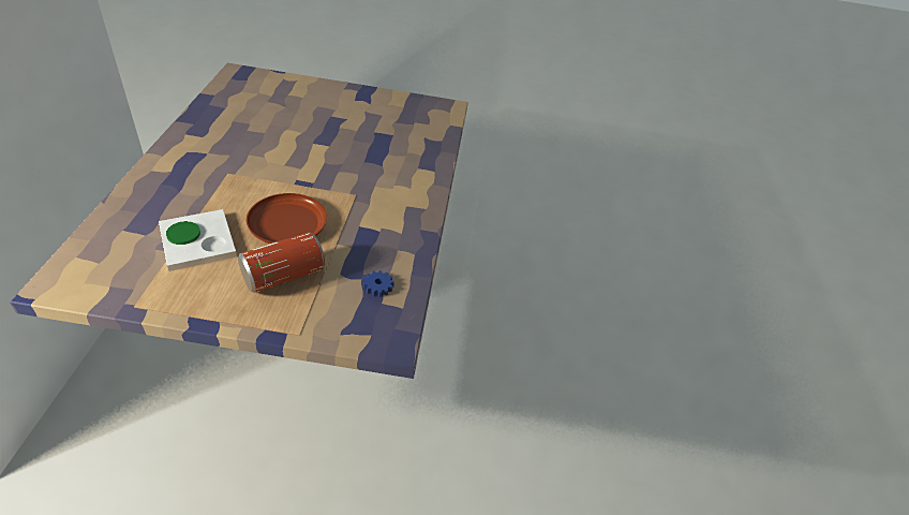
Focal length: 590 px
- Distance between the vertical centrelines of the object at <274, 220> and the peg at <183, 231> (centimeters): 17.2
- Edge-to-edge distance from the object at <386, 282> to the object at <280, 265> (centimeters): 6.8
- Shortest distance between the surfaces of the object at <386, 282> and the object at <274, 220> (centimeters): 12.7
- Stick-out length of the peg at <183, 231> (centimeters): 0.6
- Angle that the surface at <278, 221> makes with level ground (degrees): 0
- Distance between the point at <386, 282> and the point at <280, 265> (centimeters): 17.2
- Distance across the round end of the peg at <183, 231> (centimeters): 5.3
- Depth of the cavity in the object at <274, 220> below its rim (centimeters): 1.4
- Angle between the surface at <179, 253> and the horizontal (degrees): 0
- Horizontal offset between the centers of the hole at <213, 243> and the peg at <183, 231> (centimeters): 5.7
